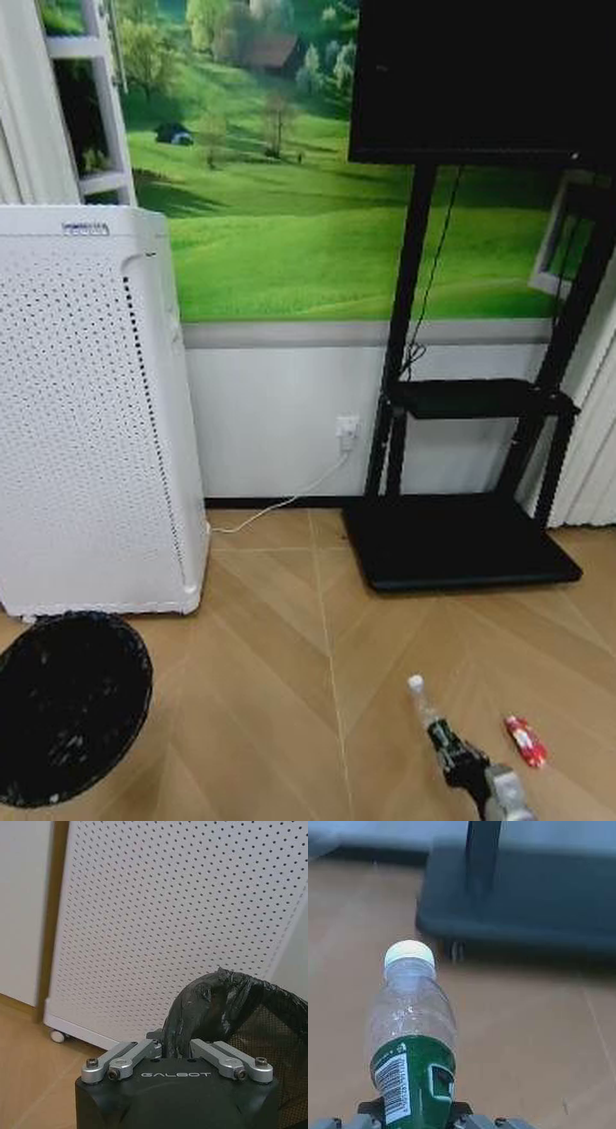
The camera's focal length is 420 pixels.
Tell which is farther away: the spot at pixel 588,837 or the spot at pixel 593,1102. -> spot at pixel 588,837
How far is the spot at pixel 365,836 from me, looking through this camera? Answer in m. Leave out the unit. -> 0.985
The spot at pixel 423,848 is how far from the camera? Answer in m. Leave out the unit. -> 0.996
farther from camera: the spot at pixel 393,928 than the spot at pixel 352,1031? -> Yes.
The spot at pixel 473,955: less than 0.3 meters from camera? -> No.
